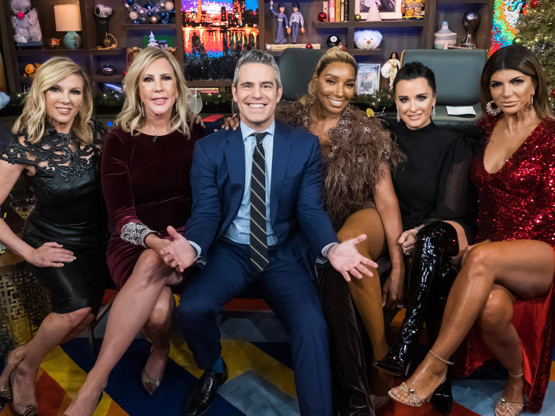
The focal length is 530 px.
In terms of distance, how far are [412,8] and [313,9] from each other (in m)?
1.05

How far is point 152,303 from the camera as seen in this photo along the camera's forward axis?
5.99 ft

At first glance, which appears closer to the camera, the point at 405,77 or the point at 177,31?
the point at 405,77

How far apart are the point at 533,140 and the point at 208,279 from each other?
1.28 metres

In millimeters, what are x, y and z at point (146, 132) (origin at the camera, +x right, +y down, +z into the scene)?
(-533, -305, 2136)

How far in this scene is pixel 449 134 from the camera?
2.12 meters

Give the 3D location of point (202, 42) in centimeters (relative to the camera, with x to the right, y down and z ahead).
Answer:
(-82, -182, 579)

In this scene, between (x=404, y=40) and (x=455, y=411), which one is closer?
(x=455, y=411)

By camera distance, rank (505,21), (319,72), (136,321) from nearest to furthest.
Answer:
(136,321), (319,72), (505,21)

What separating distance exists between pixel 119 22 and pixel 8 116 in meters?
1.80

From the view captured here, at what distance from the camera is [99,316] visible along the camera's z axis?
2.31 m

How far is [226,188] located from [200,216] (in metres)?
0.14

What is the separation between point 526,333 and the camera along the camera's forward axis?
194cm

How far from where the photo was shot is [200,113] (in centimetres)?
455

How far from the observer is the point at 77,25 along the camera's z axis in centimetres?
562

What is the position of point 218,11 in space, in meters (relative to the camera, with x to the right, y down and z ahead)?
(-0.64, -2.13, 5.70)

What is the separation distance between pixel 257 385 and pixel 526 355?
1.02m

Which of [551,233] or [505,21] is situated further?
[505,21]

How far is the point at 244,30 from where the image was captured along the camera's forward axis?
18.8 ft

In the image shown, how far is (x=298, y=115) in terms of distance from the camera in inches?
93.4

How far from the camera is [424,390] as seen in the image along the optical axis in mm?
1742

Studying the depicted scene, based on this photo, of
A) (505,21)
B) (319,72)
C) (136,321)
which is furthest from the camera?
(505,21)

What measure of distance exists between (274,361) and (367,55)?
4359 millimetres
